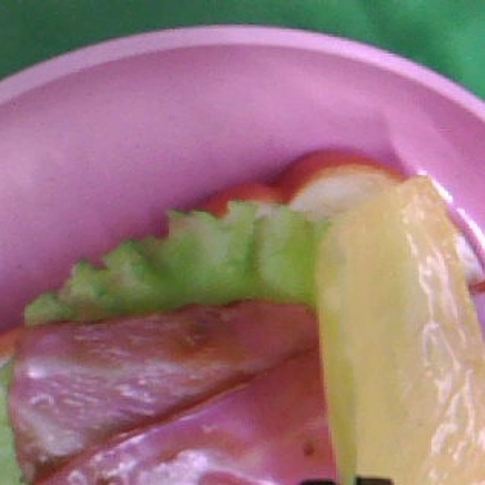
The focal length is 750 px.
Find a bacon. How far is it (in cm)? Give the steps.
Location: (89, 379)
Edge pixels: (11, 415), (249, 301)
Span in pixels = √((249 − 11)² + (415 − 301)²) = 264 px
Actual span ≈ 5.3 cm
Distance from the camera = focal length × actual span ÷ span in pixels = 750 × 5.3 ÷ 264 = 15.1 cm
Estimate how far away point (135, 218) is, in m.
0.178
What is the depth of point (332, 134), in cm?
18.4
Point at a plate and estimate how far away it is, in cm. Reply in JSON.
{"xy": [66, 160], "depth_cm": 16.7}
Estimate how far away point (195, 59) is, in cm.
15.5
